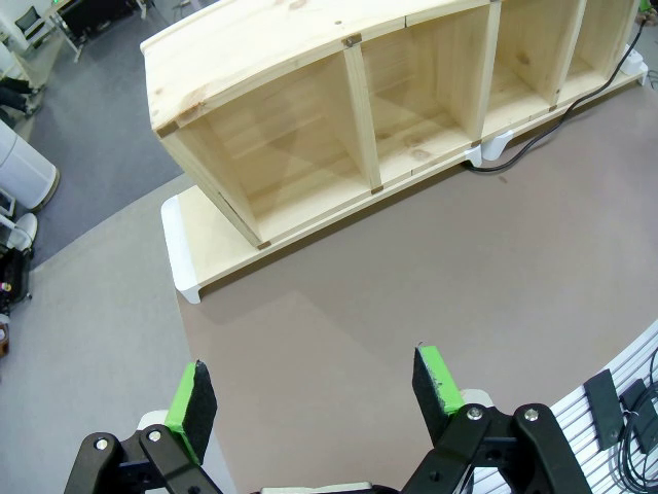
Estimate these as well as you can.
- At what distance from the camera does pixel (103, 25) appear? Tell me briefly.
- Maybe 259.0 cm.
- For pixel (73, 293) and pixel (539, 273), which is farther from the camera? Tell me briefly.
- It's pixel (73, 293).
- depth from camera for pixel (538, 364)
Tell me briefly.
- That's 46.4 cm.
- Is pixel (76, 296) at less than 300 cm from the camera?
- Yes
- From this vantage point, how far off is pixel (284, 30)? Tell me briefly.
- Looks like 33.3 cm.
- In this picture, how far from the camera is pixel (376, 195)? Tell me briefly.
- It's roughly 56.2 cm from the lens.
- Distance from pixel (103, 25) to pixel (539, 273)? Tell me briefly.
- Close to 389.0 cm.
